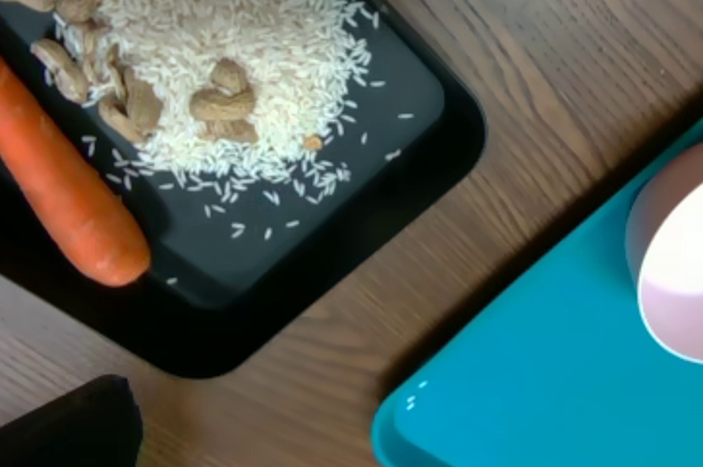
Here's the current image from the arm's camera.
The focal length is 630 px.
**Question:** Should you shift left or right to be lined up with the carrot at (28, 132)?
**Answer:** Left.

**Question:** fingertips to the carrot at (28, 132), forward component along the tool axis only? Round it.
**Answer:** 0.16 metres.

